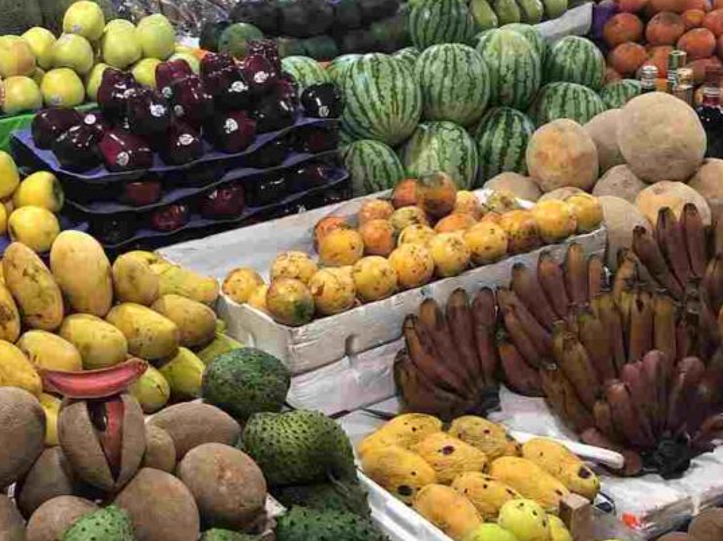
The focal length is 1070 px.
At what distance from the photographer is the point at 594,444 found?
231 cm

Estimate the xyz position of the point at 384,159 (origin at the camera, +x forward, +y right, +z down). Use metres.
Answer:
(3.29, 0.07, -0.34)

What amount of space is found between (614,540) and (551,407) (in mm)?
762

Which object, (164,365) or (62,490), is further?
(164,365)

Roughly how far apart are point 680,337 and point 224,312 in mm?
1062

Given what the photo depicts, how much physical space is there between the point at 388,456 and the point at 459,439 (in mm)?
183

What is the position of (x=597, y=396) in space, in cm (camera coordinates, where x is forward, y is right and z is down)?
(233, 51, 27)

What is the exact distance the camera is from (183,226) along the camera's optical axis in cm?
281

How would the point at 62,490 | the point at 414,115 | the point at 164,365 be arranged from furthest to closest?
1. the point at 414,115
2. the point at 164,365
3. the point at 62,490

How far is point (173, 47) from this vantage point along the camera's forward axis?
3514 millimetres

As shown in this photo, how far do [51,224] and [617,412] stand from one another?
1355mm

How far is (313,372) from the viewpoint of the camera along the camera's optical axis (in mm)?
2475

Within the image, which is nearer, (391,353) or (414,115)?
(391,353)

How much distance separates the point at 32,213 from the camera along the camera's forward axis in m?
2.48

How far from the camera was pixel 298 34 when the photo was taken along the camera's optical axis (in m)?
3.80

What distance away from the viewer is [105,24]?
3528 millimetres

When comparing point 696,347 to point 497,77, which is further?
point 497,77

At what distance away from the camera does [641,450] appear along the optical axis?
229 cm

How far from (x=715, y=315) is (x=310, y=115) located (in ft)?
4.04

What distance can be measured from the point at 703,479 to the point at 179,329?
3.78ft

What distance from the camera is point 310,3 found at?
149 inches

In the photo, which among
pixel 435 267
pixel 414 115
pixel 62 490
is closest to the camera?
pixel 62 490

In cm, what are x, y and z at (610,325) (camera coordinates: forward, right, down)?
(238, 55, 12)
